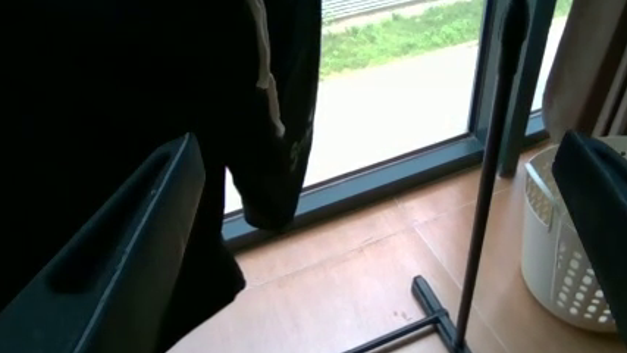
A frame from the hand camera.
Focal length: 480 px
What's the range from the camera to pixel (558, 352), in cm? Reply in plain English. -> The camera is separated from pixel (558, 352) by 106 centimeters.
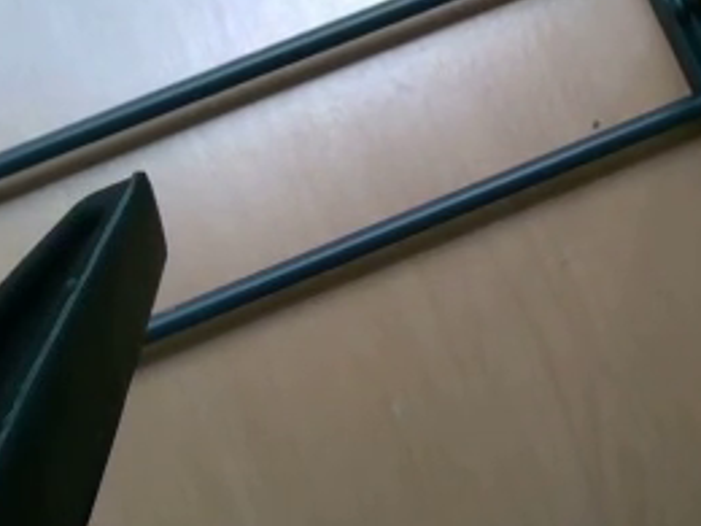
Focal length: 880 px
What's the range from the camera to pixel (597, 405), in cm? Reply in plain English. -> The camera is separated from pixel (597, 405) by 64 centimeters.
